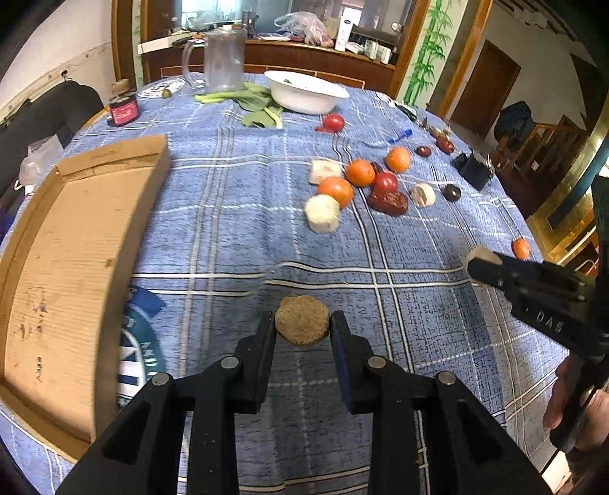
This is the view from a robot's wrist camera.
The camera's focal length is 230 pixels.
- Is point (224,281) less than 7 cm away from where the picture was taken? Write 1 for yes and 0 for no.
- 0
- Say which is more distant from the camera: point (361,307) or point (417,245).
- Point (417,245)
- I need to know which of point (435,98) and point (211,130) is farther from the camera.
- Point (435,98)
